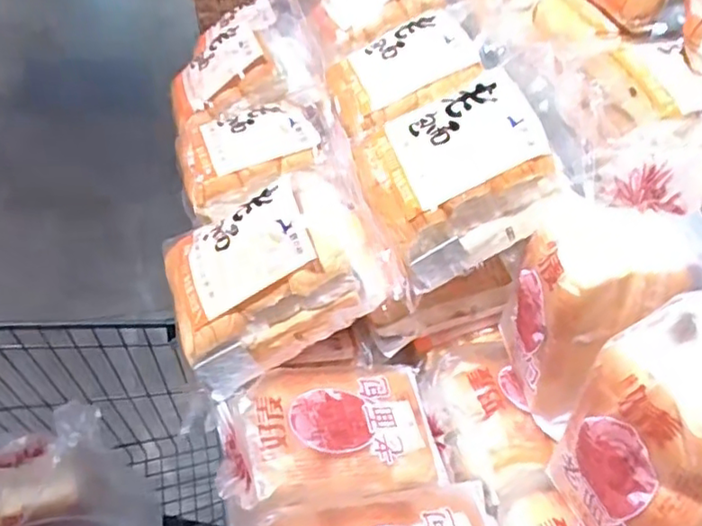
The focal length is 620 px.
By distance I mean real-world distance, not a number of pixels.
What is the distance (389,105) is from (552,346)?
1.023 feet

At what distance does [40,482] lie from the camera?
0.883 meters

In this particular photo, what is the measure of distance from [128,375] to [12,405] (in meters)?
0.185

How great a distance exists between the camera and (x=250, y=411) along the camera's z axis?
1.793ft

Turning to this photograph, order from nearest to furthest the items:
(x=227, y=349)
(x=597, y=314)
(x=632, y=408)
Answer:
(x=632, y=408) < (x=597, y=314) < (x=227, y=349)

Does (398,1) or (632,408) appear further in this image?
(398,1)

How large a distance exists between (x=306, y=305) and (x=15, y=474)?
57.9 centimetres

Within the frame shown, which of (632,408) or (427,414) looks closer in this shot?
(632,408)

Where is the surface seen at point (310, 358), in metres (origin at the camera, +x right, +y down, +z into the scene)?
(-0.041, 0.099, 0.640)

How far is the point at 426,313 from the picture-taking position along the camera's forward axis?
0.661 metres

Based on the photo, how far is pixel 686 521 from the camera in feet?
1.323

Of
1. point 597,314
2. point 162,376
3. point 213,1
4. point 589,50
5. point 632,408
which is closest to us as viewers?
point 632,408

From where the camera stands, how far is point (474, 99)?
0.568 m

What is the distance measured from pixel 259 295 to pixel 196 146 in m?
0.241

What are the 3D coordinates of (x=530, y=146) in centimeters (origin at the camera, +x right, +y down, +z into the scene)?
(15.0, -9.7, 51.7)

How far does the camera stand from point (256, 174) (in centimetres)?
70.1

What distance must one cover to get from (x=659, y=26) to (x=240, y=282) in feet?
1.689

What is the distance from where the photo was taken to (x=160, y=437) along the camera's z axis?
108.3cm

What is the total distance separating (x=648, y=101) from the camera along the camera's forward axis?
0.558m

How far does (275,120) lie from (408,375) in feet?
1.074

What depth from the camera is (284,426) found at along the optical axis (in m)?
0.538

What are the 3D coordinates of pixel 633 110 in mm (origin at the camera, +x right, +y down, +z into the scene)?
(260, -141, 573)

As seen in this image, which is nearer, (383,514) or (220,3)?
(383,514)
